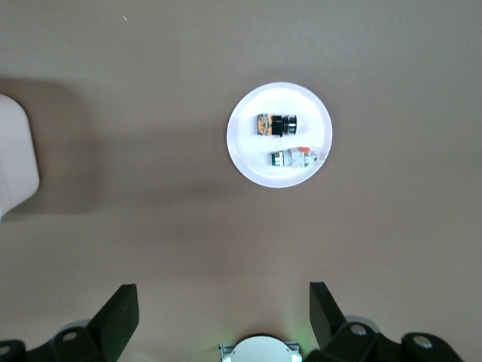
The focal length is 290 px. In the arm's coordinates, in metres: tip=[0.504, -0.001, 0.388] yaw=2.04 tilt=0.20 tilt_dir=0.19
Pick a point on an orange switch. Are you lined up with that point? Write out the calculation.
Orange switch: at (276, 125)
Spot straight below the gripper: (245, 150)
Offset right in the image ~ 0.054 m
Offset up in the image ~ 0.048 m
Image right, in the arm's axes = (cos(yaw), sin(yaw)) = (cos(2.04), sin(2.04)) = (-0.452, 0.892)
Image up, in the arm's axes = (-sin(yaw), cos(yaw)) = (-0.892, -0.452)
Move = offset right * image right + offset up * image up = 0.054 * (-0.452, 0.892) + 0.048 * (-0.892, -0.452) = (-0.067, 0.026) m
Goal = tip + move = (0.504, -0.001) + (-0.067, 0.026) = (0.437, 0.025) m
Length of the move = sqrt((-0.067)**2 + 0.026**2) = 0.072 m
Lined up (within 0.02 m)? 0.072 >= 0.02, so no
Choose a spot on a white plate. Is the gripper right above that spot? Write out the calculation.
White plate: at (248, 162)
Spot straight below the gripper: (245, 150)
Offset right in the image ~ 0.006 m
Offset up in the image ~ -0.022 m
Image right, in the arm's axes = (cos(yaw), sin(yaw)) = (cos(2.04), sin(2.04)) = (-0.452, 0.892)
Image up, in the arm's axes = (-sin(yaw), cos(yaw)) = (-0.892, -0.452)
Move = offset right * image right + offset up * image up = 0.006 * (-0.452, 0.892) + (-0.022) * (-0.892, -0.452) = (0.017, 0.015) m
Goal = tip + move = (0.504, -0.001) + (0.017, 0.015) = (0.521, 0.014) m
Length of the move = sqrt(0.017**2 + 0.015**2) = 0.023 m
Lined up (within 0.02 m)? 0.023 >= 0.02, so no
